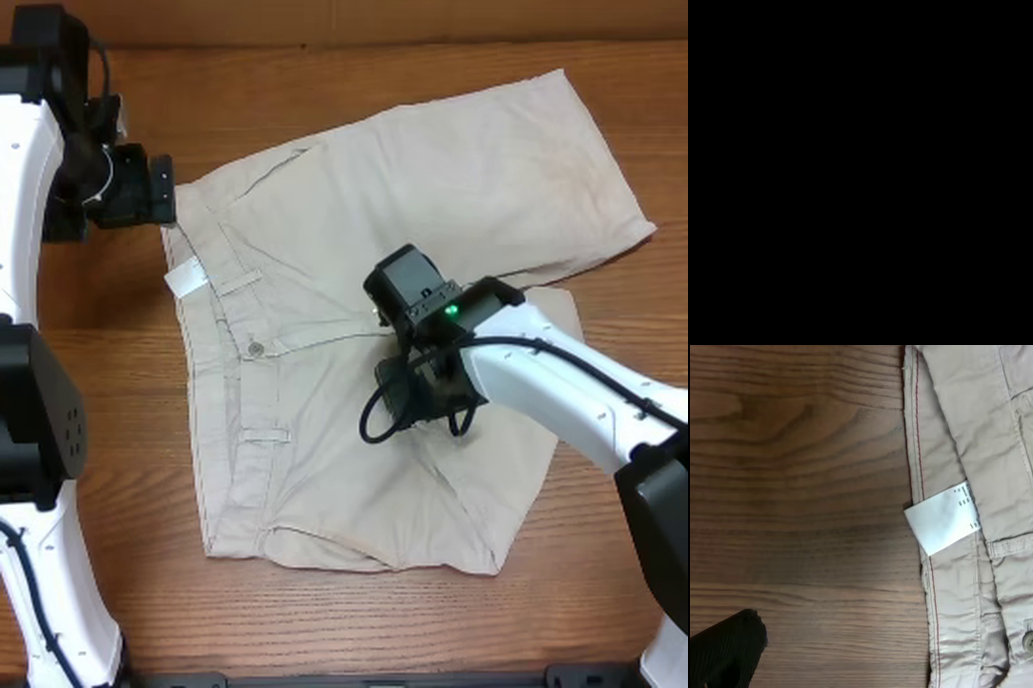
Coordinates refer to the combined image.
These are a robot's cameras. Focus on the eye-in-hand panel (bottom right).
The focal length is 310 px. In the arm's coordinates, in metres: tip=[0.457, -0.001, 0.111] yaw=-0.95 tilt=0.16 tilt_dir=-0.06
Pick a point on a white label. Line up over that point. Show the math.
White label: pixel (943, 518)
Spot straight below the gripper: (884, 511)
Offset right in the picture ≈ 0.040 m
Offset up in the picture ≈ -0.006 m
Picture right, in the arm's axes = (cos(yaw), sin(yaw)) = (cos(-0.95), sin(-0.95)) = (0.582, -0.813)
Picture up, in the arm's axes = (-sin(yaw), cos(yaw)) = (0.813, 0.582)
Move = offset right × picture right + offset up × picture up = 0.040 × (0.582, -0.813) + (-0.006) × (0.813, 0.582) = (0.018, -0.036) m
New position = tip + move = (0.457, -0.001) + (0.018, -0.036) = (0.475, -0.037) m
Length of the move = √(0.018² + (-0.036)²) = 0.040 m
Lined up to begin with (within 0.02 m)? 0.040 ≥ 0.02, so no
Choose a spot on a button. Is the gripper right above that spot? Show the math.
Button: pixel (1031, 642)
Spot straight below the gripper: (884, 511)
Offset right in the picture ≈ 0.122 m
Offset up in the picture ≈ -0.119 m
Picture right, in the arm's axes = (cos(yaw), sin(yaw)) = (cos(-0.95), sin(-0.95)) = (0.582, -0.813)
Picture up, in the arm's axes = (-sin(yaw), cos(yaw)) = (0.813, 0.582)
Move = offset right × picture right + offset up × picture up = 0.122 × (0.582, -0.813) + (-0.119) × (0.813, 0.582) = (-0.026, -0.168) m
New position = tip + move = (0.457, -0.001) + (-0.026, -0.168) = (0.431, -0.169) m
Length of the move = √((-0.026)² + (-0.168)²) = 0.170 m
Lined up (within 0.02 m)? 0.170 ≥ 0.02, so no
